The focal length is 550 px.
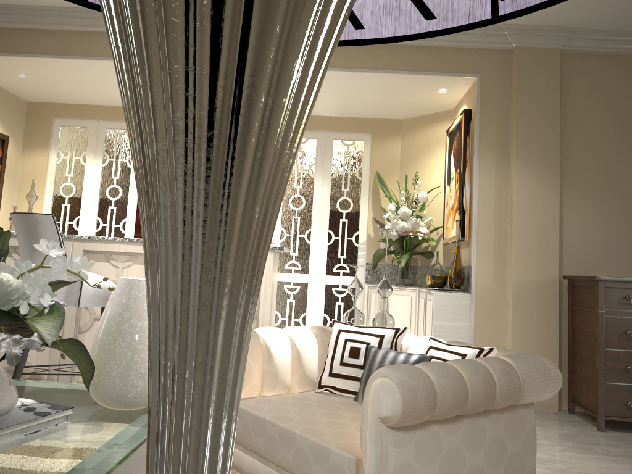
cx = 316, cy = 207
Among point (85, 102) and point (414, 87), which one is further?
point (85, 102)

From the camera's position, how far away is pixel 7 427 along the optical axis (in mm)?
1237

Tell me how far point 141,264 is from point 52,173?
2156 millimetres

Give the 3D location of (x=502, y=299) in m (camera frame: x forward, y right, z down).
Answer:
(3.40, 1.16, 0.57)

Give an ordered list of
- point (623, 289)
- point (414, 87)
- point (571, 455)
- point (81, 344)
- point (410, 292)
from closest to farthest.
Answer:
point (81, 344)
point (571, 455)
point (623, 289)
point (414, 87)
point (410, 292)

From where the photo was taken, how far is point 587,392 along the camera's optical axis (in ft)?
9.93

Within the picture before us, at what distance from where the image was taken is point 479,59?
3577mm

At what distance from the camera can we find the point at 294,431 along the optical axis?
140 centimetres

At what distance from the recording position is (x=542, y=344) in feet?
10.8

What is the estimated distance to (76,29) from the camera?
367 cm

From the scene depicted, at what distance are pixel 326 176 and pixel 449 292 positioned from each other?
1623mm

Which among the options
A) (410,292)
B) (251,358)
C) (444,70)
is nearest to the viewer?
(251,358)

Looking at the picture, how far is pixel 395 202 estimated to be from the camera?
14.2ft

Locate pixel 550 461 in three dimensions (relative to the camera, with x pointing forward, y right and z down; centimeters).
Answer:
(234, 100, 109)

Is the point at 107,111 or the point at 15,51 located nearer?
the point at 15,51

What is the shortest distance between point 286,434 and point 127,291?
627 mm

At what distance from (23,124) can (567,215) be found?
4378 millimetres

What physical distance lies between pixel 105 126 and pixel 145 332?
11.7 ft

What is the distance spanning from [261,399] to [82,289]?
119 centimetres

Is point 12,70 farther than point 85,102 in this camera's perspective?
No

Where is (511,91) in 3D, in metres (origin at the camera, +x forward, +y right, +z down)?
(3.55, 1.27, -0.76)

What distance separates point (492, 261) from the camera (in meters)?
3.42

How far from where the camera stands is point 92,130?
186 inches
